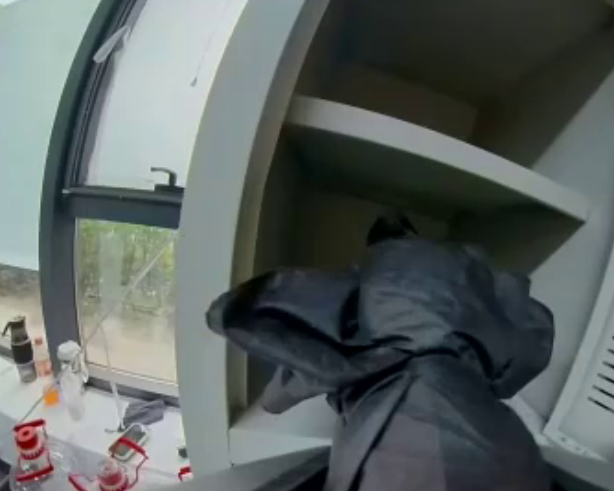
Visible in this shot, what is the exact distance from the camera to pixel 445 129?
49.0 centimetres

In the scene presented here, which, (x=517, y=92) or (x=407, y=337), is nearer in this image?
(x=407, y=337)

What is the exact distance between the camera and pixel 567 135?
212 mm

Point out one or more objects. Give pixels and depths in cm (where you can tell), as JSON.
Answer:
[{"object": "umbrella", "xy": [434, 462], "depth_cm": 5.3}, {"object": "shelf", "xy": [434, 168]}]

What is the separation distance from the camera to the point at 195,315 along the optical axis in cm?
14.2

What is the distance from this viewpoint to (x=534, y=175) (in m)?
0.17

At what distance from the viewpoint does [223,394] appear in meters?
0.14

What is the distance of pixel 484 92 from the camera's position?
0.41 meters

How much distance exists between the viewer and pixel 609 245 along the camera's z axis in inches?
5.42

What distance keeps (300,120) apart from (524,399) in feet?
1.06

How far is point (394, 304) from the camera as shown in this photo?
0.09 m

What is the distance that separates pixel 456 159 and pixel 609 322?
17.3 cm

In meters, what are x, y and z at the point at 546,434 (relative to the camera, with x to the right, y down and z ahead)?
(0.183, 0.151, 0.131)

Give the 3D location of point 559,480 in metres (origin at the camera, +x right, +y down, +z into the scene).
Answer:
(0.068, 0.068, 0.038)

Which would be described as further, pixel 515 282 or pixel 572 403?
pixel 572 403

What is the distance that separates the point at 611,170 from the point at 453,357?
0.25 m

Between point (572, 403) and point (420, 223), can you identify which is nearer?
point (572, 403)

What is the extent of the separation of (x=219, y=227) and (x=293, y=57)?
0.09 meters
